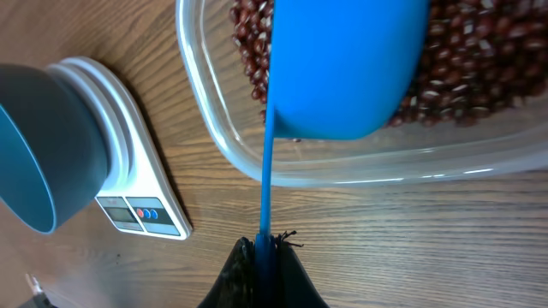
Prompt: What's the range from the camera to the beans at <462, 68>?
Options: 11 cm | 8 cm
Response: 11 cm

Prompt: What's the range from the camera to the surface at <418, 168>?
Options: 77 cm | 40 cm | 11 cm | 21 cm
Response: 11 cm

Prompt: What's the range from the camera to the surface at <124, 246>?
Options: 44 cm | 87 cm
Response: 44 cm

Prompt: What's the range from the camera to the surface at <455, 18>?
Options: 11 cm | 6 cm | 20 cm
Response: 11 cm

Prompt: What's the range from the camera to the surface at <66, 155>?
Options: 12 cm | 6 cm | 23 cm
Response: 23 cm

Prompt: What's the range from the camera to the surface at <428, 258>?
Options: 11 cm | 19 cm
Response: 19 cm

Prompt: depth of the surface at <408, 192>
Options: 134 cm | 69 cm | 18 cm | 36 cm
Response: 18 cm

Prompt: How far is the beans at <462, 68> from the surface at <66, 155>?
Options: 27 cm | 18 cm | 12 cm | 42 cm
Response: 27 cm

